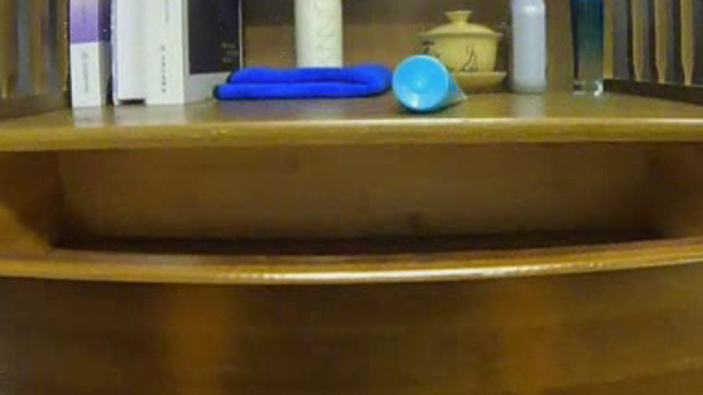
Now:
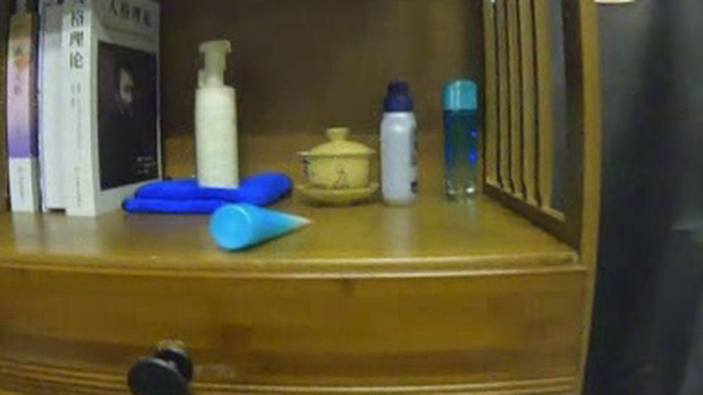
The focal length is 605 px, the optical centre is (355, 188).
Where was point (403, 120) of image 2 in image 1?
[534, 1]
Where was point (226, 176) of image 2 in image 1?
[332, 59]
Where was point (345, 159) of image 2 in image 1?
[475, 39]
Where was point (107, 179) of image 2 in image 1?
[195, 62]
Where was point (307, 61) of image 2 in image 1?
out of view
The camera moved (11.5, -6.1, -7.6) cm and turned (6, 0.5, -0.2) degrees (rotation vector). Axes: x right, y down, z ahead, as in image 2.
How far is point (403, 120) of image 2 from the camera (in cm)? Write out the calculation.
In image 1: (534, 1)
Lens distortion: too large to triangulate
Depth by eye ≈ 62.1 cm
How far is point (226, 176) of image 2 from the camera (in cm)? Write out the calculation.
In image 1: (332, 59)
Lens distortion: too large to triangulate
Depth by eye ≈ 64.8 cm
